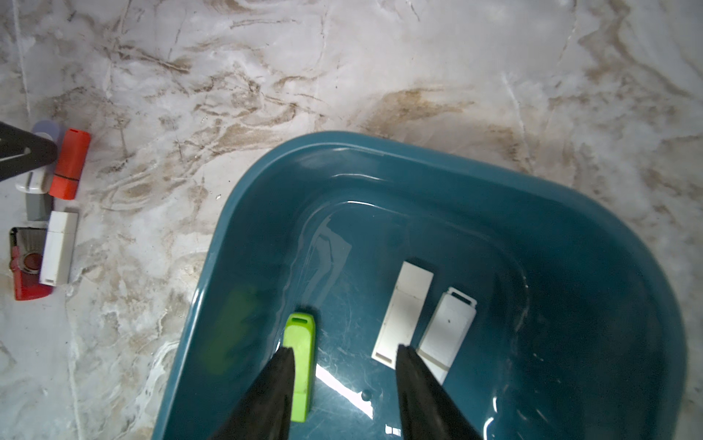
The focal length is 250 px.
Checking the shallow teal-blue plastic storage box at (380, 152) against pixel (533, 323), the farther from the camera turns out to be pixel (533, 323).
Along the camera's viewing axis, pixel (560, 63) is 14.4 centimeters out.
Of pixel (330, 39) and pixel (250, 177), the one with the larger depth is pixel (330, 39).
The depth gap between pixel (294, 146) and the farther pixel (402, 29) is 6.3 centimeters.
